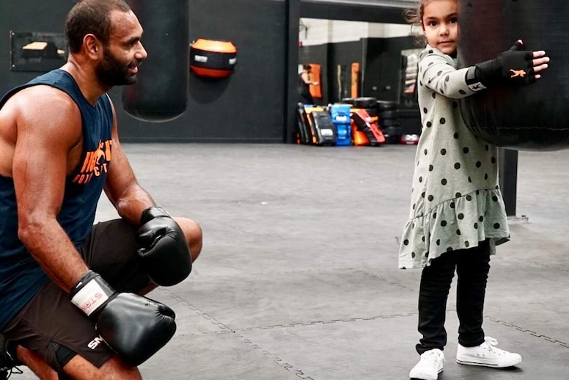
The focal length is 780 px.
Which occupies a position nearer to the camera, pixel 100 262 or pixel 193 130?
pixel 100 262

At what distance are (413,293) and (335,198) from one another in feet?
10.9

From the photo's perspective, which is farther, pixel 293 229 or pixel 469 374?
pixel 293 229

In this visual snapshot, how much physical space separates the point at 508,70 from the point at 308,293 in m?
1.86

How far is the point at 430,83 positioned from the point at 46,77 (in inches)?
46.0

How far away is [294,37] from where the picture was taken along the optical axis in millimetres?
13915

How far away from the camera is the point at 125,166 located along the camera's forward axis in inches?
105

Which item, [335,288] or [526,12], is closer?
[526,12]

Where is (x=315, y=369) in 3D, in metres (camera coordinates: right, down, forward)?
(0.10, 0.60, 2.64)

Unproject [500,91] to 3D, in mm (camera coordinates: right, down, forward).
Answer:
(599, -274, 2186)

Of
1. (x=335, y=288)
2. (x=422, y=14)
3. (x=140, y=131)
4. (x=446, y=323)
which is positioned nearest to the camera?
(x=422, y=14)

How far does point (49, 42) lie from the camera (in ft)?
40.0

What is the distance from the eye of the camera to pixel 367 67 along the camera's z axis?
51.3 feet

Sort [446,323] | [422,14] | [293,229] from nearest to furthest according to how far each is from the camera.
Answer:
[422,14]
[446,323]
[293,229]

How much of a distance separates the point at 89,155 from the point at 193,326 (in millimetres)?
1072

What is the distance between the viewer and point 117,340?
2057 millimetres

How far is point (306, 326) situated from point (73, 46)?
4.83ft

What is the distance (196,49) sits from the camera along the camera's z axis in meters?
12.9

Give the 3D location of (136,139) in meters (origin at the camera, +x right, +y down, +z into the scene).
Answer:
(-2.44, -0.82, 12.86)

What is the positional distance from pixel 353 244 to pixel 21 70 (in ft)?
28.8

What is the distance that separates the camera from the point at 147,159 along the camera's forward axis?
10033 mm

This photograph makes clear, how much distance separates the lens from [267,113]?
1398 centimetres

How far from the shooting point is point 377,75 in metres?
15.6
